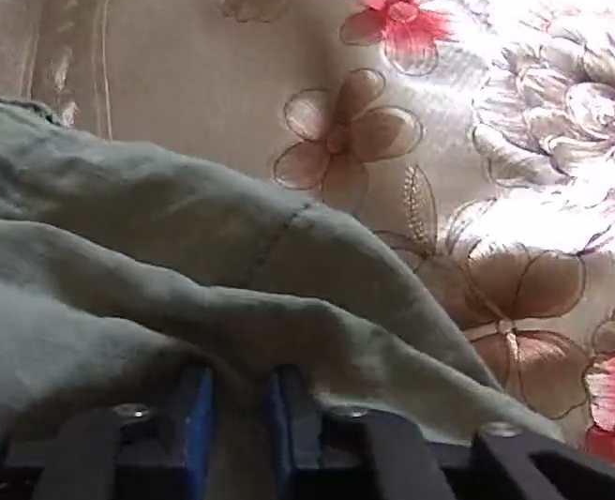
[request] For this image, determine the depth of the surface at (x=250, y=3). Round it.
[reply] It's 22 centimetres away.
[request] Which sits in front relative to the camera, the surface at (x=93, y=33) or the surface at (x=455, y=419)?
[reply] Closer: the surface at (x=455, y=419)
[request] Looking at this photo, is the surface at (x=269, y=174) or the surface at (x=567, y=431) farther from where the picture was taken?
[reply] That's the surface at (x=269, y=174).
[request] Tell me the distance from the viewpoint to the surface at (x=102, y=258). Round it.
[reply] It's roughly 14 centimetres from the lens.
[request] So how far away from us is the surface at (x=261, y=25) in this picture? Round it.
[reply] It's 22 centimetres away.
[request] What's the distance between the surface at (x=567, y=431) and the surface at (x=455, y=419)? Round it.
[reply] Straight line: 4 centimetres.
